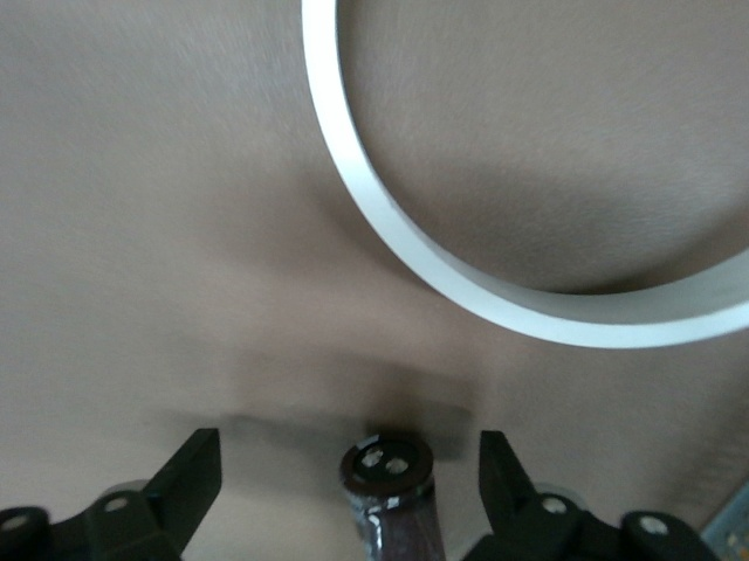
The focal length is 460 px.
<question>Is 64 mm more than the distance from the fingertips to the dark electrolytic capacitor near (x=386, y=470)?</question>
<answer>Yep</answer>
